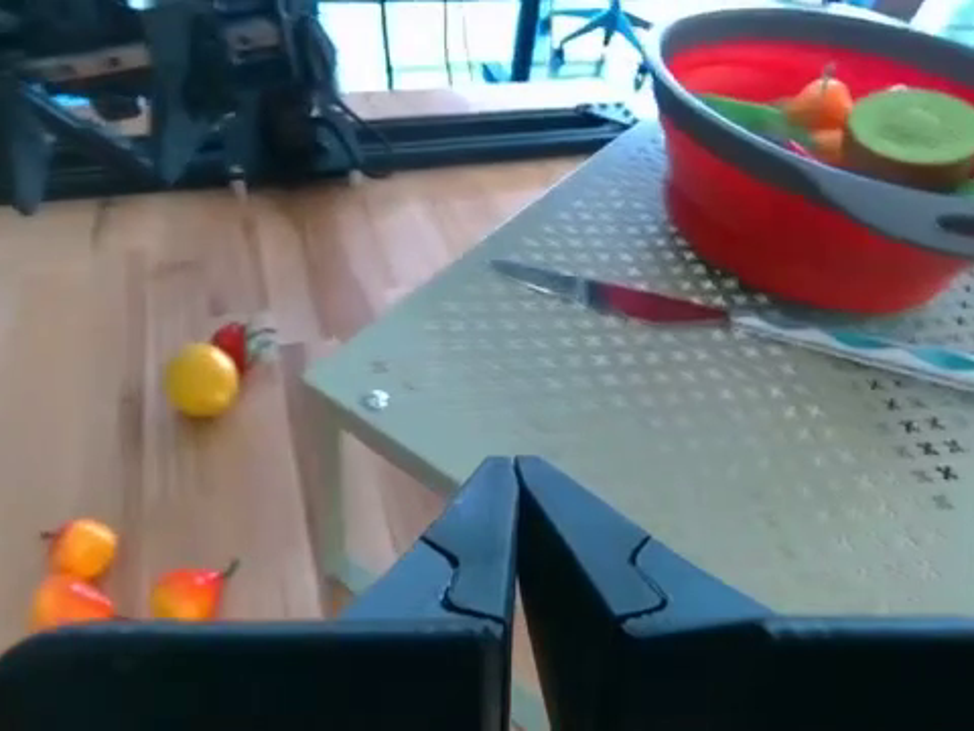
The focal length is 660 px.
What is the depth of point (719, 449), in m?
0.24
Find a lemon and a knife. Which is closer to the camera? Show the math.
Lemon: pixel (199, 368), depth ≈ 39.8 cm
Knife: pixel (966, 372), depth ≈ 26.9 cm
Comparison: 26.9 < 39.8
Answer: knife
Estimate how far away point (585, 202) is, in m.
0.35
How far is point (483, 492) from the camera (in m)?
0.09
